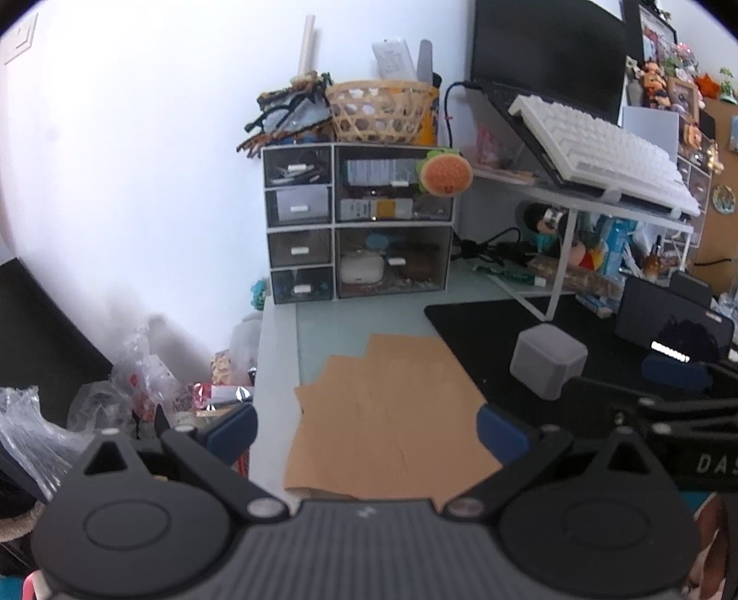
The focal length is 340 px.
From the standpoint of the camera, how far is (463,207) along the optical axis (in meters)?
0.546

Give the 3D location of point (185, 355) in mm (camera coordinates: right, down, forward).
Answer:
(-340, 56, 572)

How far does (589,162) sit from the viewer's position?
0.267m

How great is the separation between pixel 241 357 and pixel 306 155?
12.39 inches

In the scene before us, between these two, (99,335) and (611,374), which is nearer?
(611,374)

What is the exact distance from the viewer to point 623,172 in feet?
0.913

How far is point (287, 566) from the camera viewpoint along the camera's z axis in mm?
42

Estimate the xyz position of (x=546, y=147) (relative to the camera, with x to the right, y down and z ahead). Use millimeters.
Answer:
(194, -192, 295)

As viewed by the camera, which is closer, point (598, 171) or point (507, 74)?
point (598, 171)

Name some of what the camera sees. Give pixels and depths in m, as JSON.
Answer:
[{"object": "brown paper", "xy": [383, 406], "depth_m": 0.254}]

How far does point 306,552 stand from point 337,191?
357 millimetres

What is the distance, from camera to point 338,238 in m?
0.377

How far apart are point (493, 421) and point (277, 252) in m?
0.315

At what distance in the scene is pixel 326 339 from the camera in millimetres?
340

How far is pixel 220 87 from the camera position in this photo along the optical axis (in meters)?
0.371

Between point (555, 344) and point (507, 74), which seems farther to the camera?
point (507, 74)

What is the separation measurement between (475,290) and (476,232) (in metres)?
0.183

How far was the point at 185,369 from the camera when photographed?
587mm
